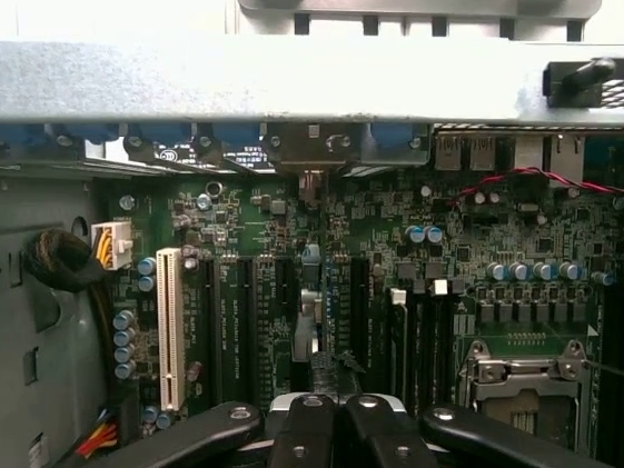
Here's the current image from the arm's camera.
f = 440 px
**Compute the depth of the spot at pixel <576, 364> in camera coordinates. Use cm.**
24.5 centimeters

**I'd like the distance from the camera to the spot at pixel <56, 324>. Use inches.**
7.8 inches

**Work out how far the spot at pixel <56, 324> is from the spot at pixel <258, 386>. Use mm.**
108 millimeters

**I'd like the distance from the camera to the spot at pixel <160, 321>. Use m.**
0.231 meters

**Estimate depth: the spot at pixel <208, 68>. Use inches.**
3.4 inches

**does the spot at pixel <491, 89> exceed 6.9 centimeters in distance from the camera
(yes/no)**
Yes

